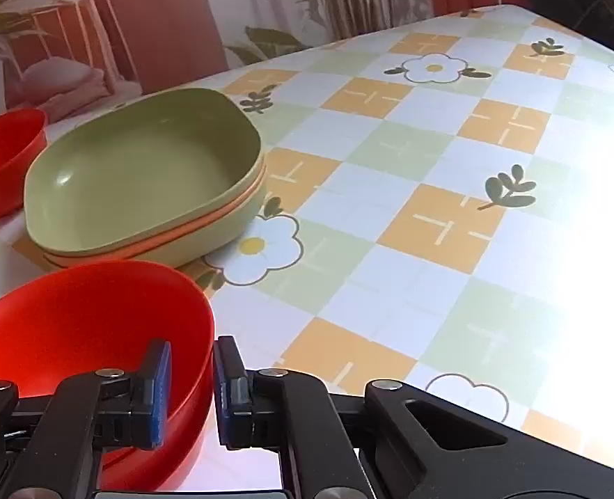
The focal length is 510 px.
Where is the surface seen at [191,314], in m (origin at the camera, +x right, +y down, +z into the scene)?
(-0.037, 0.021, 0.168)

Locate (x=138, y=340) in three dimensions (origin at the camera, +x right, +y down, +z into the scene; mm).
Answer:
(-61, 34, 184)

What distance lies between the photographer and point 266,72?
46.7 centimetres

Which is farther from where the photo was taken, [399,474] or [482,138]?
[482,138]

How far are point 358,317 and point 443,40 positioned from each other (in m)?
0.326

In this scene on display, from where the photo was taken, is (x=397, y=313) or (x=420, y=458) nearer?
(x=420, y=458)

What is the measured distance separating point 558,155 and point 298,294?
0.195 m

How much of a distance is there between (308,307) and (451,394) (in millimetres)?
85

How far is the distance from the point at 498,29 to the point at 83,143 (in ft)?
1.304

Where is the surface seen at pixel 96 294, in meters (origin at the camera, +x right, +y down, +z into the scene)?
(-0.080, 0.018, 0.187)

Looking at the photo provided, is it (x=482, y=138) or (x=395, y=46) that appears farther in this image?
(x=395, y=46)

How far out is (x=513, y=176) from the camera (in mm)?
303

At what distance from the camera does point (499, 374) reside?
8.43 inches

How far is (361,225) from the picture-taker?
0.967 ft

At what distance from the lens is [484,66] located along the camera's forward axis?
1.329ft

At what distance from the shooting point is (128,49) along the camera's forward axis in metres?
0.568

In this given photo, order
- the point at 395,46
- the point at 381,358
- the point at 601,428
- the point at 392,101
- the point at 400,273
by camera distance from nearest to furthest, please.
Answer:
the point at 601,428 → the point at 381,358 → the point at 400,273 → the point at 392,101 → the point at 395,46

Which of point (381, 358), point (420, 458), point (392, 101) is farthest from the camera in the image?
point (392, 101)

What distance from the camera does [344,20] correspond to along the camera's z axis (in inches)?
24.40

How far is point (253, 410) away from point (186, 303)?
8.0cm

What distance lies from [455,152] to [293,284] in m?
0.145

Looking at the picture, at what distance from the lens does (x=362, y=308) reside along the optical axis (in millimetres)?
253

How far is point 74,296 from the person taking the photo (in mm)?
187
